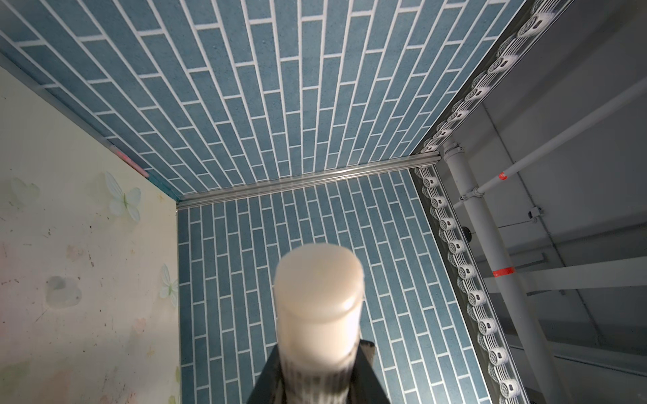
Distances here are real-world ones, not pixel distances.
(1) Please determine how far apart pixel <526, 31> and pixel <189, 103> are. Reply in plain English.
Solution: The vector from pixel <526, 31> to pixel <189, 103> has a length of 68.7 cm.
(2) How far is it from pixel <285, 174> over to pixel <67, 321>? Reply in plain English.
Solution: Going straight from pixel <285, 174> to pixel <67, 321> covers 59.3 cm.
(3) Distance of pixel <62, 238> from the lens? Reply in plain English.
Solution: Seen from the camera, pixel <62, 238> lies at a depth of 34.8 cm.
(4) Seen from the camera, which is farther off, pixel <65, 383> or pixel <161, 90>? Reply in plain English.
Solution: Between pixel <161, 90> and pixel <65, 383>, the one that lies farther from the camera is pixel <161, 90>.
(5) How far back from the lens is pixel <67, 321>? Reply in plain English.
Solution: The distance between the lens and pixel <67, 321> is 33.3 cm.
